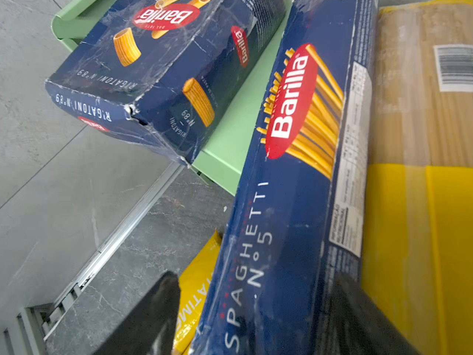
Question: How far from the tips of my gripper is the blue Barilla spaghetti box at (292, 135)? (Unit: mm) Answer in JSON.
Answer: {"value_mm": 72}

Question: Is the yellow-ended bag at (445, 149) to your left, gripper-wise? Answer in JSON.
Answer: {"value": false}

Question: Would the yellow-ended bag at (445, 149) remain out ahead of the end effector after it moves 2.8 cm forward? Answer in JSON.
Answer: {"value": true}

